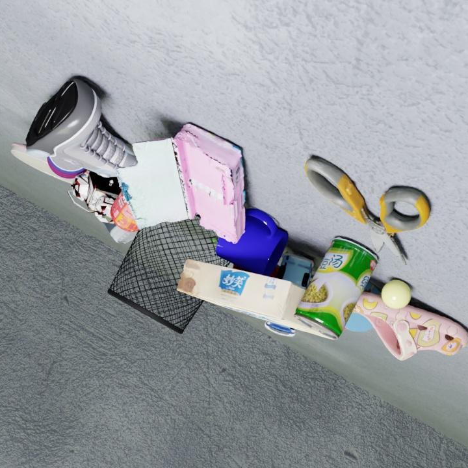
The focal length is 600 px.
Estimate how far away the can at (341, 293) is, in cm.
78.4
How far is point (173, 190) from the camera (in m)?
0.743
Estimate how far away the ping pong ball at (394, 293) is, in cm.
82.8
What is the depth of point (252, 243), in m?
0.867
